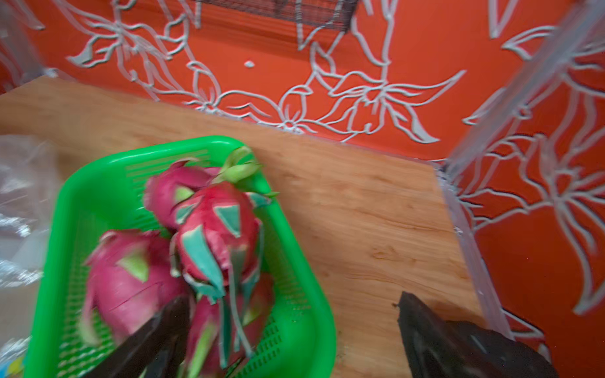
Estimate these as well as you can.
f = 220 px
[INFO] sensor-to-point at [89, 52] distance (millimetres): 568
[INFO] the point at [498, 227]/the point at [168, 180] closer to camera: point at [168, 180]
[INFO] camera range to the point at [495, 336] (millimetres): 291
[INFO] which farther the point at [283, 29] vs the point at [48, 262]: point at [283, 29]
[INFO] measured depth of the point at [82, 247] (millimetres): 274
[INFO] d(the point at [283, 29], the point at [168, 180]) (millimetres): 391
